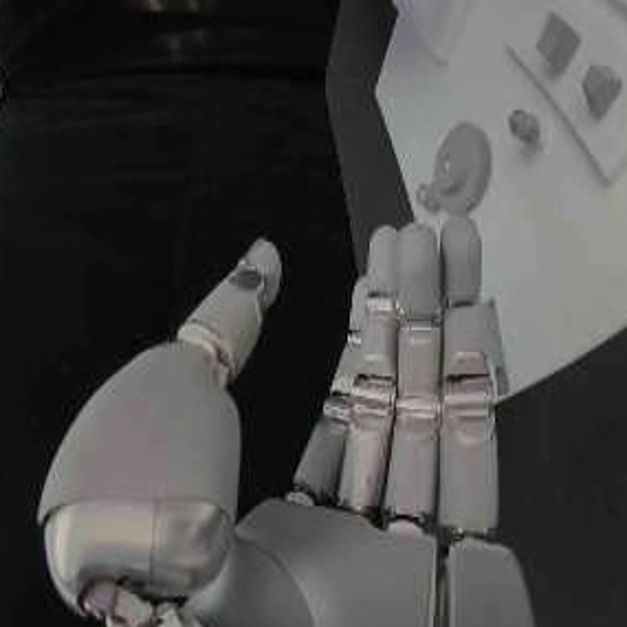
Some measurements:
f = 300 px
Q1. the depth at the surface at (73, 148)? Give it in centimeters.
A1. I'd say 89.4 cm.

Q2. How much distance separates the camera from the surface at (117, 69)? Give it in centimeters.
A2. The surface at (117, 69) sits about 108.9 cm away.

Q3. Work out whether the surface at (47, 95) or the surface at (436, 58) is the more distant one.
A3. I'd go with the surface at (47, 95).

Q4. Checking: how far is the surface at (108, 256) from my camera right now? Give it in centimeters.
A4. It's roughly 77.4 cm from the lens.

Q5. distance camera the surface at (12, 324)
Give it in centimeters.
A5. That's 61.8 cm.

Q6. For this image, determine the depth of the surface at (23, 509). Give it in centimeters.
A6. Estimated at 46.8 cm.

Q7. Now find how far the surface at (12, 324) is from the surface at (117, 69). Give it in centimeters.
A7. I get 110.3 cm.

